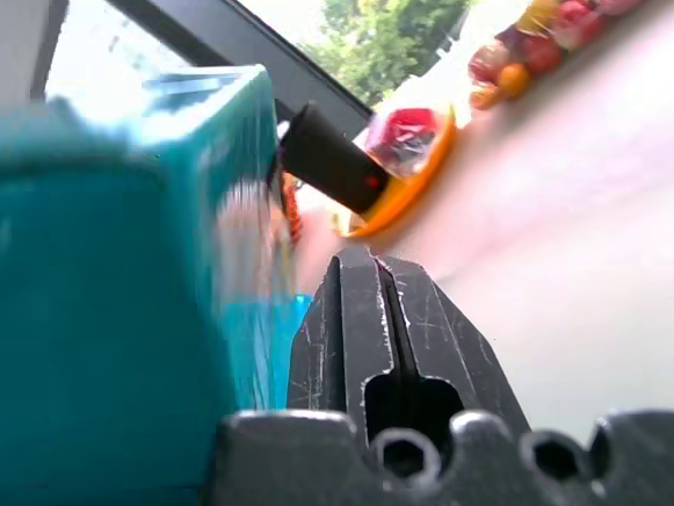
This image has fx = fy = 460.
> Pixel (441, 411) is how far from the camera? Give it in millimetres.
61 millimeters
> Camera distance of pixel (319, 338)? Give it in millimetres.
68 millimeters
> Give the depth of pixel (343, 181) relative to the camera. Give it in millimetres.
512 millimeters
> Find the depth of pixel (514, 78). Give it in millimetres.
369 millimeters
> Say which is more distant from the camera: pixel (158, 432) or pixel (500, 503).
pixel (158, 432)
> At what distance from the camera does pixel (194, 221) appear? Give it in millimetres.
58 millimeters
